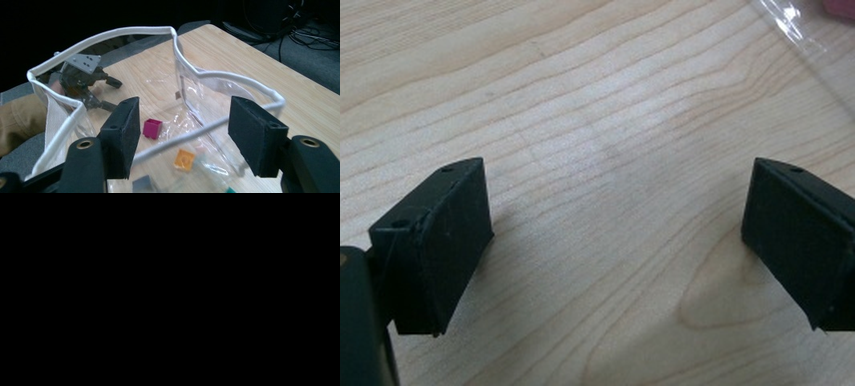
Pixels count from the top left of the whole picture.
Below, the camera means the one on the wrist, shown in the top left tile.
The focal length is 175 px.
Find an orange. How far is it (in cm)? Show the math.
Position in the image: (184, 159)
Opposite edges: (180, 170), (188, 151)
Span in pixels = √((188 - 180)² + (170 - 151)²) = 21 px
True span ≈ 3.5 cm
Depth = focal length × true span / span in pixels = 175 × 3.5 / 21 = 29.2 cm
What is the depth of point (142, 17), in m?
1.34
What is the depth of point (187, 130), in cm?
37.8
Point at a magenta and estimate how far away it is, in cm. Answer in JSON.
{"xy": [153, 130], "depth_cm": 35.7}
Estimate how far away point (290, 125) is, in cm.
36.7
